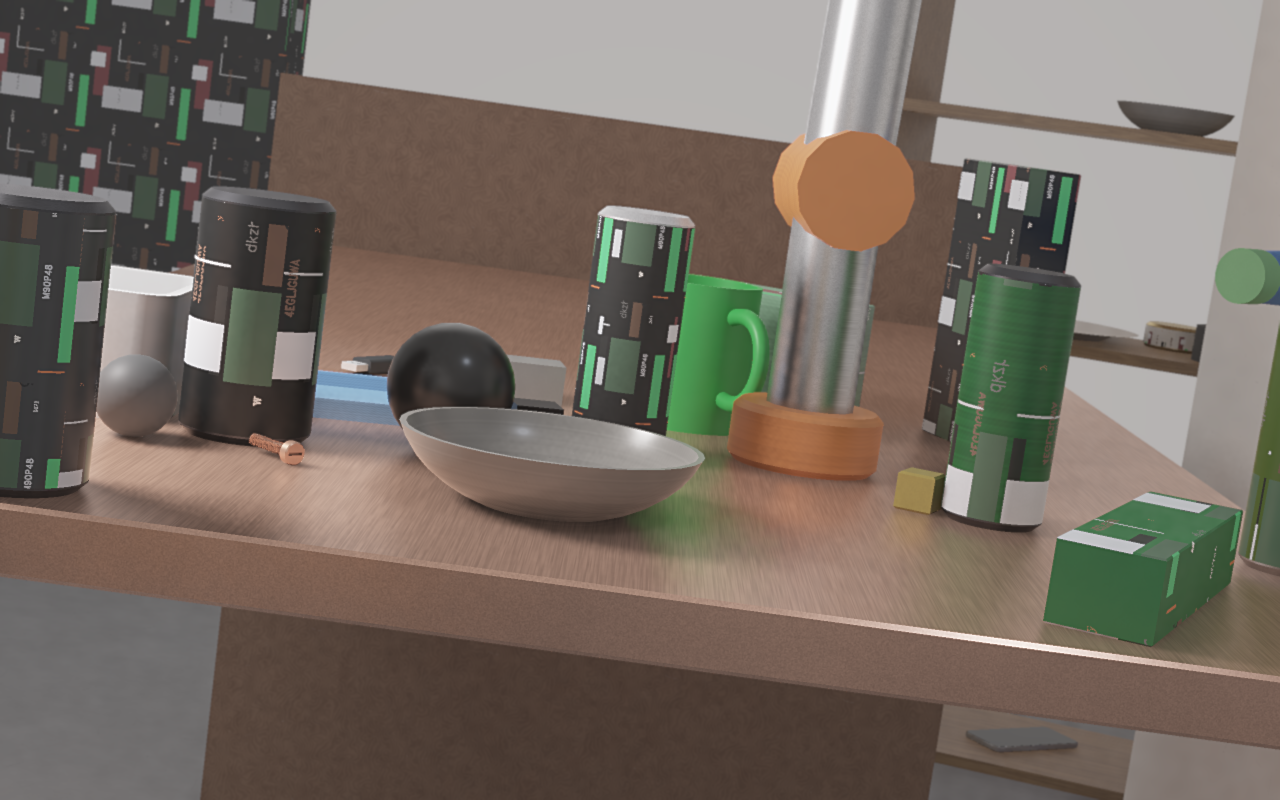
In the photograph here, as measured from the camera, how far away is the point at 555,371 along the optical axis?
4.263ft

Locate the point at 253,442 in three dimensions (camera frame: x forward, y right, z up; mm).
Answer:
(1016, -187, -21)

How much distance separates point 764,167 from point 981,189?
2.797ft

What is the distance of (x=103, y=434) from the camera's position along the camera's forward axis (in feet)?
3.315

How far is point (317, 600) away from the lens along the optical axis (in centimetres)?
84.1

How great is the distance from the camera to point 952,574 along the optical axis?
956mm

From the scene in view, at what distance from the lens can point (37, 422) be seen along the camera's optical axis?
84.5cm

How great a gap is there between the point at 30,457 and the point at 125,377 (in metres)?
0.152

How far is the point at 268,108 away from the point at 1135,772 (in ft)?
6.276

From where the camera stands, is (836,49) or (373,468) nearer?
(373,468)

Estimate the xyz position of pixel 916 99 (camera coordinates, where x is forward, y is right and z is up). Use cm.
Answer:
(287.1, 37.8, 41.1)

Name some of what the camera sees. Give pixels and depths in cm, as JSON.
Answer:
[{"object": "can", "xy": [633, 317], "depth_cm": 112.2}]

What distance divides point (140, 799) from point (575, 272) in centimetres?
78.6

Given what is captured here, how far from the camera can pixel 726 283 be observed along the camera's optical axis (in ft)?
4.336

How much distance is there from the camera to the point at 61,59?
3.509 meters

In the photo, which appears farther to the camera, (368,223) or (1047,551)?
(368,223)

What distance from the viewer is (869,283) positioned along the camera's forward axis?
1.178 meters

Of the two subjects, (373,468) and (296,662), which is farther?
(296,662)
